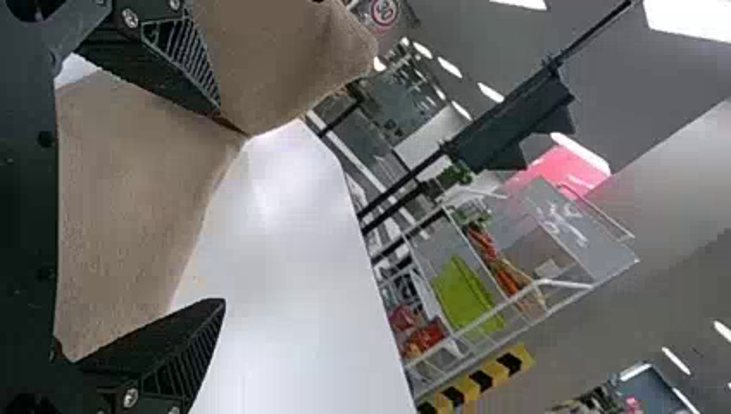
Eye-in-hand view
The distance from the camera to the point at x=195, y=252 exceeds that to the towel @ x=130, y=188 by 5.9 cm.
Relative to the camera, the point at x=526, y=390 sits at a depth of 224.3 cm.
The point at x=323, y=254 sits 60.8 cm from the camera.
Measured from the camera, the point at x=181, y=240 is 31.8 cm away.
